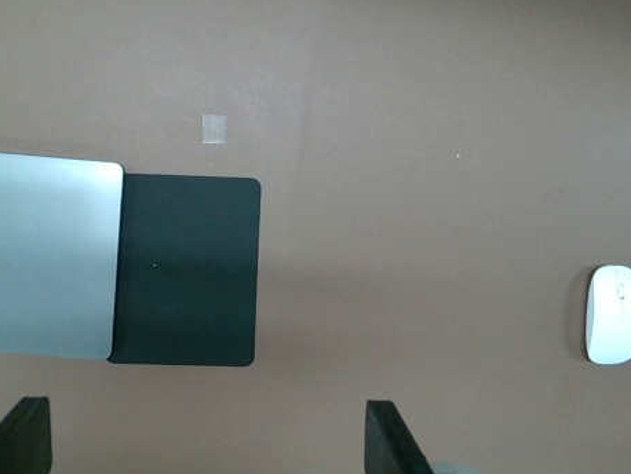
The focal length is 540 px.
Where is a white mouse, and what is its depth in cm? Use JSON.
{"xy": [616, 301], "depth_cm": 57.8}
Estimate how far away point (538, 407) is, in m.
0.606
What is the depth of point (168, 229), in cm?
57.1
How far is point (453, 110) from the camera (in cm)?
57.6
